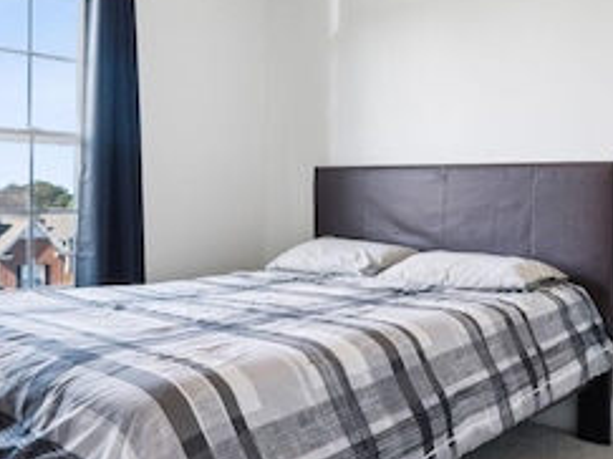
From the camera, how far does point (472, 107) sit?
3321 mm

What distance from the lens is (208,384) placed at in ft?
4.93

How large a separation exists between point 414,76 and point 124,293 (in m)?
1.80

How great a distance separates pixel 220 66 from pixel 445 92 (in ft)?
4.60

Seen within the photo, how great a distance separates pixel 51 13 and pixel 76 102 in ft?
1.45

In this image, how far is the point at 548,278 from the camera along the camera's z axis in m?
2.78

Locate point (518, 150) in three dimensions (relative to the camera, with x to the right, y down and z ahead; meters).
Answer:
(0.99, -0.37, 3.15)

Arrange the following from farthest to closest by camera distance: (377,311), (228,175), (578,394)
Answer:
1. (228,175)
2. (578,394)
3. (377,311)

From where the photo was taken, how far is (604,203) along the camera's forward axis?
281cm

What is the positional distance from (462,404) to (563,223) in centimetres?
122

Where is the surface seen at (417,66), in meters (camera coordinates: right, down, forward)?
(0.59, -0.84, 3.56)

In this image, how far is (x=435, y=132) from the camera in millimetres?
3487

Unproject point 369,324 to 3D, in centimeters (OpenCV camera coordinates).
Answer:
(19, 26, 201)

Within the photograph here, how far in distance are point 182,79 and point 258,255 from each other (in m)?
1.15

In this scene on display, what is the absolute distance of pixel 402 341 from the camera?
1.95 m

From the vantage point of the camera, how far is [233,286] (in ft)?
9.71

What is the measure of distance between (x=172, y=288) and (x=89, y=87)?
1.23m

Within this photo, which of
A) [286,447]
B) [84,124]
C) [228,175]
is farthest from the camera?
[228,175]

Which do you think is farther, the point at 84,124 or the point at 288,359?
the point at 84,124

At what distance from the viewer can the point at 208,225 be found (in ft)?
13.6

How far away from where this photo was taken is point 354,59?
386 cm

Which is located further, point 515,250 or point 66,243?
point 66,243

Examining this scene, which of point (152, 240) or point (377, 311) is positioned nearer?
point (377, 311)
